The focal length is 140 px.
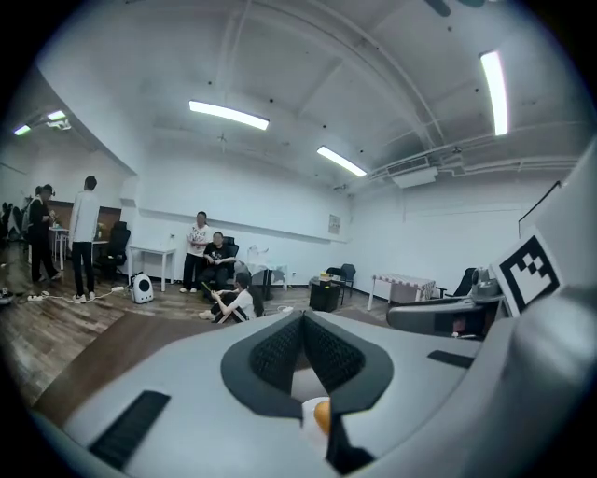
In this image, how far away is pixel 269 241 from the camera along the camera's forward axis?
11.924 ft

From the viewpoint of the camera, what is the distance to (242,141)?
2818 mm

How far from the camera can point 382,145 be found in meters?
2.597

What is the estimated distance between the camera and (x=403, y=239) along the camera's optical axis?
10.645 feet

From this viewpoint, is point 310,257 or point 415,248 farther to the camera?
point 310,257

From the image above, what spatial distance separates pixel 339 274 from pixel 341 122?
127.89 inches

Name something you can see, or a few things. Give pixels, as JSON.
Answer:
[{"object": "food", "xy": [322, 414]}]

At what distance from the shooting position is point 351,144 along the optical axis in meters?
2.819

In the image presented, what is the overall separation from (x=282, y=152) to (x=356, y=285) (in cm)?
449.3

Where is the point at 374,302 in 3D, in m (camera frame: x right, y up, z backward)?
(1.937, -1.655, -3.325)

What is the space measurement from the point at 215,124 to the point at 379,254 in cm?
532.0

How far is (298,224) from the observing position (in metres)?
3.951

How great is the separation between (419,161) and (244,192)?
158.24 inches

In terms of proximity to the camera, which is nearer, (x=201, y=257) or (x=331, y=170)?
(x=201, y=257)

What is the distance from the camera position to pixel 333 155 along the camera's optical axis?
2.462m

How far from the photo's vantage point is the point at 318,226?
426.2 cm

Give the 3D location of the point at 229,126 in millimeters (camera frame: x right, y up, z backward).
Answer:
(-1597, 2505, -2430)

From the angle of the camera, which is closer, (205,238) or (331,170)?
(205,238)
